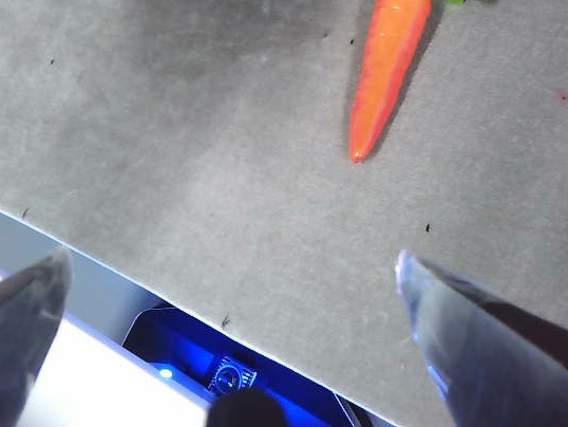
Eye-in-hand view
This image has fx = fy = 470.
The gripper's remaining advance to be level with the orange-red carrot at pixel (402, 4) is 259 mm.
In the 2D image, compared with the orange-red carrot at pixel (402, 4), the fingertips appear lower.
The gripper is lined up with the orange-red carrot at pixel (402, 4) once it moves 122 mm right and 60 mm up.
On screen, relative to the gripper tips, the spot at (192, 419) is lower.
